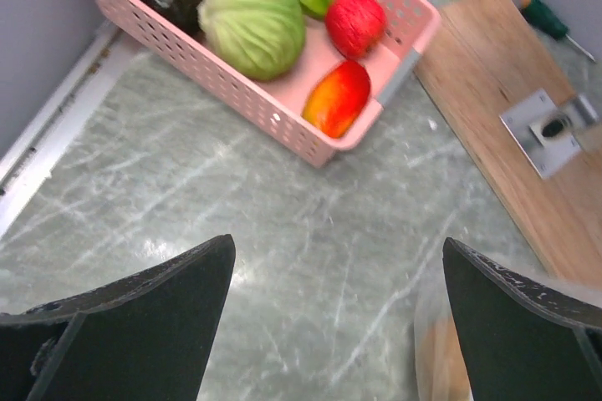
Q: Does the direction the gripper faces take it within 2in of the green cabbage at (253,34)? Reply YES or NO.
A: NO
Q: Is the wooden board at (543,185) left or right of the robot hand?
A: Right
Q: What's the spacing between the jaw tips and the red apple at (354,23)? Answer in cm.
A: 31.0cm
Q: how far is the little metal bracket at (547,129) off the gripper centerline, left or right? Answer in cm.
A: 24.1cm right
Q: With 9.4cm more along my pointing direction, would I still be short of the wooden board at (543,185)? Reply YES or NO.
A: YES
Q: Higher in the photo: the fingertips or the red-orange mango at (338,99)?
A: The red-orange mango at (338,99)
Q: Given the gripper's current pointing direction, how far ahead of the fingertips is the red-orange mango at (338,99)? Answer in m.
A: 0.224m
